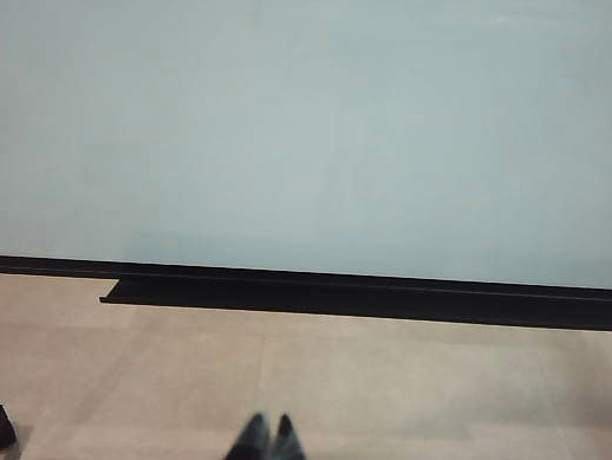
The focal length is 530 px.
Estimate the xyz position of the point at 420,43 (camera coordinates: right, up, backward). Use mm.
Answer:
(99, 162, -461)

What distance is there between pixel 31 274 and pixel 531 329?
0.566 meters

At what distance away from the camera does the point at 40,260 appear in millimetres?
648

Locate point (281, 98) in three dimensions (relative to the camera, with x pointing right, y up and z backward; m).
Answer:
(-0.023, 0.124, -0.504)

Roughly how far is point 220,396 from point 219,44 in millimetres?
319

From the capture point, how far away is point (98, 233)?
61.8 cm

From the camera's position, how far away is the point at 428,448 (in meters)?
0.466

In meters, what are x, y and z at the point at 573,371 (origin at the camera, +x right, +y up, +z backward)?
(0.267, -0.141, -0.532)

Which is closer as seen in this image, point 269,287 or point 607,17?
point 607,17

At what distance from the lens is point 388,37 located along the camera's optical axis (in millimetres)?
460

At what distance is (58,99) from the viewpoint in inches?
20.64

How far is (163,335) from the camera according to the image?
0.555 meters

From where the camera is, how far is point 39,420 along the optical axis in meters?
0.470

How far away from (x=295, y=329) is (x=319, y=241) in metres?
0.099

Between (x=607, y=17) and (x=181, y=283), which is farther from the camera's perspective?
(x=181, y=283)

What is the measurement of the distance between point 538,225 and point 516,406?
0.616 ft

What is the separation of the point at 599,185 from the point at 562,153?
0.181ft

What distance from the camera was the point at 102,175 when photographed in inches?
22.37

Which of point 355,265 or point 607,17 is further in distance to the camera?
point 355,265

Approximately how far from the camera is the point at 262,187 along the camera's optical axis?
1.845 ft

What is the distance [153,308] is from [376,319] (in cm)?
24.1
